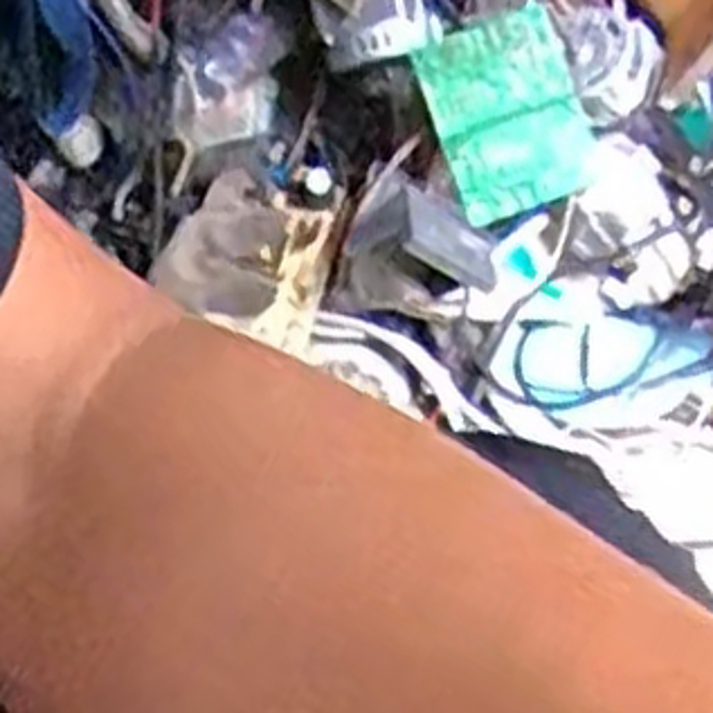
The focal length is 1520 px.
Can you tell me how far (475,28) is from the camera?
994 millimetres

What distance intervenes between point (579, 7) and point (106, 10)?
320 millimetres

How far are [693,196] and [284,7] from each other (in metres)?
0.305

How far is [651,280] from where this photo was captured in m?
1.005

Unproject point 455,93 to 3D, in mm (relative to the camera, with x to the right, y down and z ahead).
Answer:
(65, -172, 990)

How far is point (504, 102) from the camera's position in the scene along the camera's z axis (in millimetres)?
987

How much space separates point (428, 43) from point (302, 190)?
5.86 inches

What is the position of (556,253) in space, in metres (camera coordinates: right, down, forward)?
(0.136, -0.070, 1.025)

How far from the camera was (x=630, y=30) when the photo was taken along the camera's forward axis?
40.65 inches

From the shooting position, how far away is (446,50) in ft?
3.277

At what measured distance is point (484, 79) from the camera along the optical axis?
0.992m

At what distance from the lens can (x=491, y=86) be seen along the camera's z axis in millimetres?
991

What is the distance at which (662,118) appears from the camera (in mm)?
1057

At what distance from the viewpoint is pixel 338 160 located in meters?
1.075

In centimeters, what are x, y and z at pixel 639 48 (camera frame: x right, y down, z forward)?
(19.3, -21.0, 102.4)

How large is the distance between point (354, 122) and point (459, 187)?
0.105 meters
